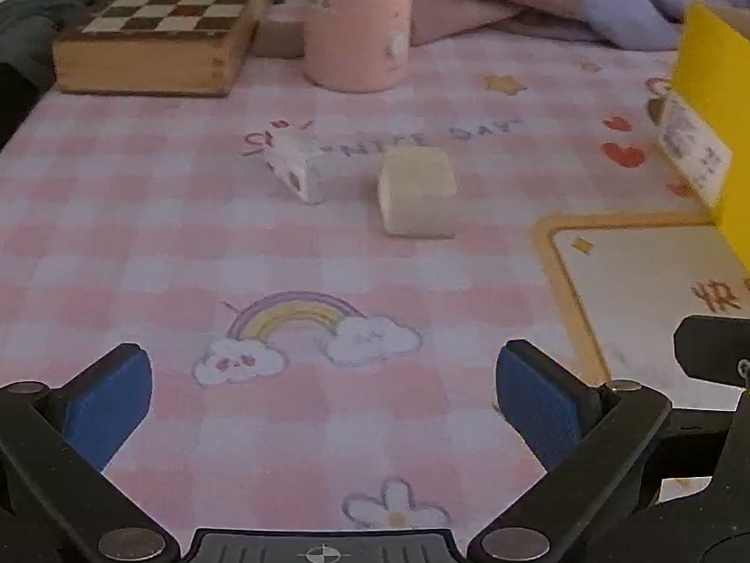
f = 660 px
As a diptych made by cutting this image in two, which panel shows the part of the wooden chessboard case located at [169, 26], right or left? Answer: left
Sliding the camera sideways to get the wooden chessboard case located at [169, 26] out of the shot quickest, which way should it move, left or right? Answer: right
